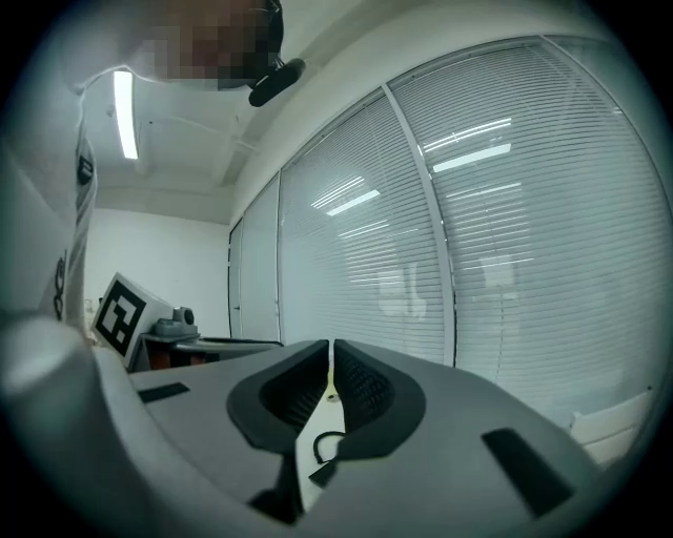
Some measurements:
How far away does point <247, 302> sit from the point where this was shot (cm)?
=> Close to 167.6cm.
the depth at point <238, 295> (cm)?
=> Roughly 204.4cm.
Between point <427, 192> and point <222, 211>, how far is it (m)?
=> Just about 3.495m.
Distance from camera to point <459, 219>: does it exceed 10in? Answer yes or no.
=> Yes
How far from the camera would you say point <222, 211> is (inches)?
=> Roughly 105.6in.
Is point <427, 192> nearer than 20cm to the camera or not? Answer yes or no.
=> No
